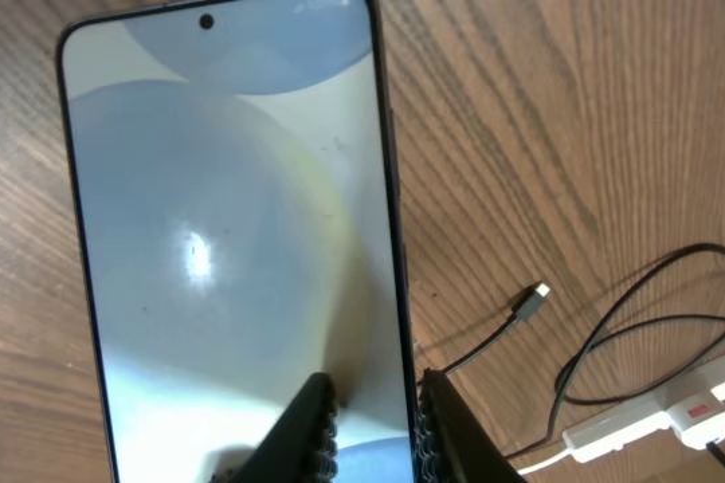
For a straight-on approach to the phone seen at <224, 93>, shift the end effector 0.024 m to the left and 0.062 m up.
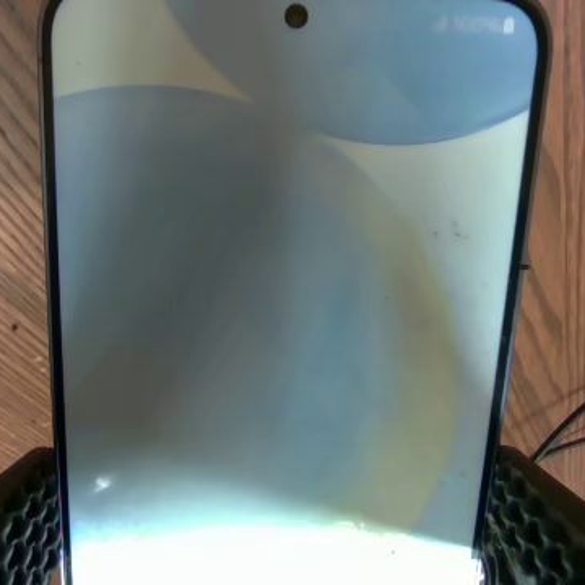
For a straight-on approach to the phone seen at <290, 143>, shift the end effector 0.006 m to the right and 0.058 m up.
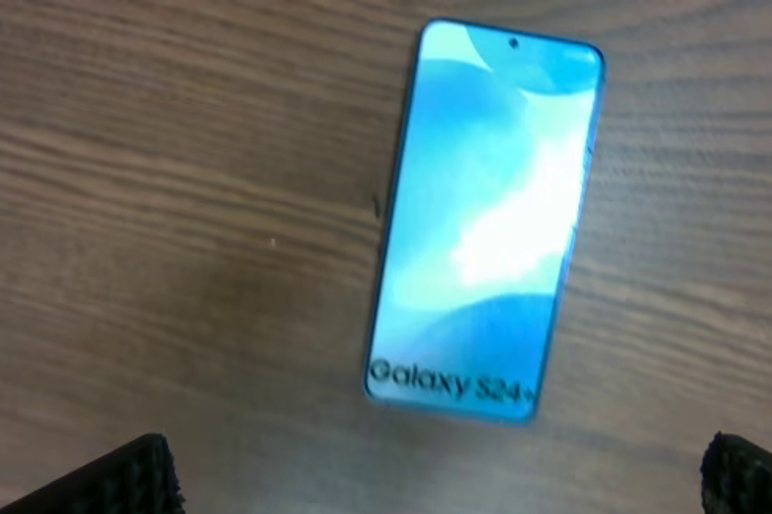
For a straight-on approach to the phone seen at <507, 85>, shift the end effector 0.032 m to the right and 0.054 m up.
